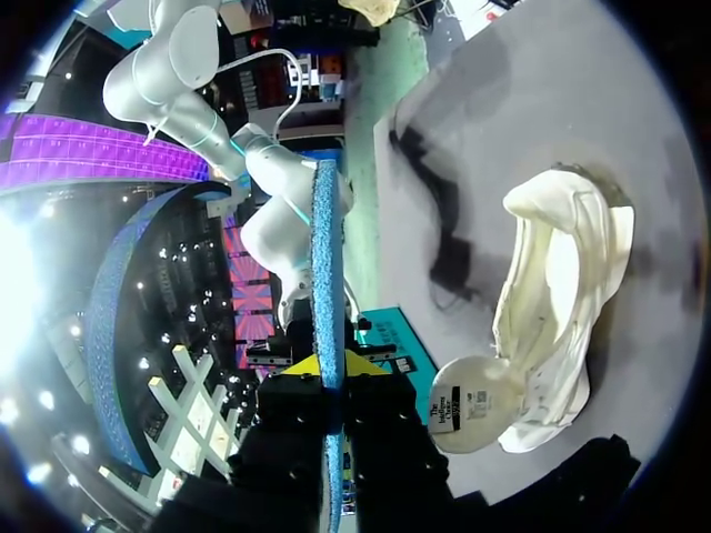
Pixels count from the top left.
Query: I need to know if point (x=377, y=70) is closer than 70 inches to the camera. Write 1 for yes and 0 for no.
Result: 0
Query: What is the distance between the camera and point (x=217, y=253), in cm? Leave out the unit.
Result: 621
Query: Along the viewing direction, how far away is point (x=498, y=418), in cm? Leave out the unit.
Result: 13
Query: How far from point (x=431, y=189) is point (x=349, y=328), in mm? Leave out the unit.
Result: 344
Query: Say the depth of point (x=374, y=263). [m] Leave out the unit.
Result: 4.08
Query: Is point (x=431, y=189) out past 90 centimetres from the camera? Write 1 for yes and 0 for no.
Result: 0
